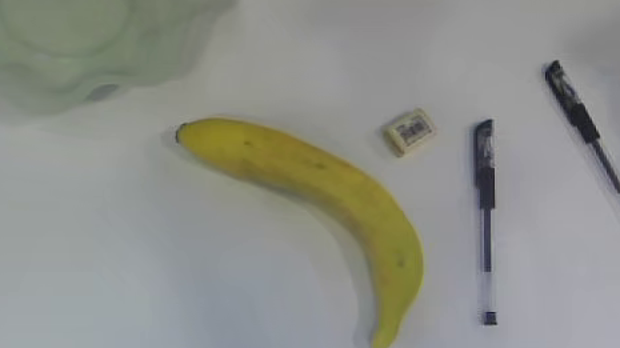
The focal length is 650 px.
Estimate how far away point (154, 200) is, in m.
0.433
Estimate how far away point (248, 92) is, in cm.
46.2
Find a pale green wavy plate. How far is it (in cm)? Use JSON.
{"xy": [51, 15], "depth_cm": 45.7}
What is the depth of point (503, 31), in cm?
50.3
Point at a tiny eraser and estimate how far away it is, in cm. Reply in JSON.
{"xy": [408, 131], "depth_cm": 46.0}
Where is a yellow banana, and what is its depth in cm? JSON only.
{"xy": [323, 202], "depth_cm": 42.5}
